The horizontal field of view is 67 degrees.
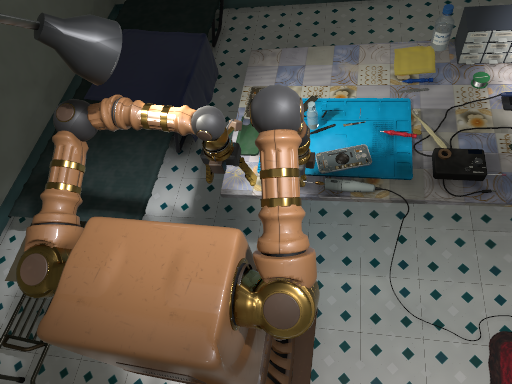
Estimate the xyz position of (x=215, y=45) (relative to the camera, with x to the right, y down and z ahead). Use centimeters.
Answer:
(-28.1, -101.8, 270.3)

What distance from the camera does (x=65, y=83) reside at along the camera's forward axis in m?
2.613

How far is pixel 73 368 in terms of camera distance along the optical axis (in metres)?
1.723

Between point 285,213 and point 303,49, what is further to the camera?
point 303,49

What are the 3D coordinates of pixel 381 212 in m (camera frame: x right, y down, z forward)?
(0.597, 0.097, 1.850)

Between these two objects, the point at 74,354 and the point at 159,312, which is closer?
the point at 159,312

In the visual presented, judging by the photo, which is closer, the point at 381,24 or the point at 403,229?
the point at 403,229

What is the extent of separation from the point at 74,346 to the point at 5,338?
4.120 feet

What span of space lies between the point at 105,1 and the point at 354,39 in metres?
1.900

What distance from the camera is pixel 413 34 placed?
2438mm

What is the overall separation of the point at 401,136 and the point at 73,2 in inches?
98.02

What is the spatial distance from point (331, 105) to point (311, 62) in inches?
9.12

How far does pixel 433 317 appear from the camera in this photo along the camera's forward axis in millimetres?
1572

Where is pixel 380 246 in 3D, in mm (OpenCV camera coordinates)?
(565, 247, 1765)

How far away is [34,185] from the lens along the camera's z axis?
1890mm

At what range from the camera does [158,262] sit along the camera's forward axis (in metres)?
0.666

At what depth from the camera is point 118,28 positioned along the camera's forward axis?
0.676m

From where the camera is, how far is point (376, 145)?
1.181 m

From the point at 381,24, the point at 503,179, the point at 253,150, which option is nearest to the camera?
the point at 503,179

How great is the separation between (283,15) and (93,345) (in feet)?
8.746

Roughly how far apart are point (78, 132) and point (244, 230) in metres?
1.191

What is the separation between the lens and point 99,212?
68.46 inches

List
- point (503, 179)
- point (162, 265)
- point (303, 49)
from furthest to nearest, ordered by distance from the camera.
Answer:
point (303, 49), point (503, 179), point (162, 265)
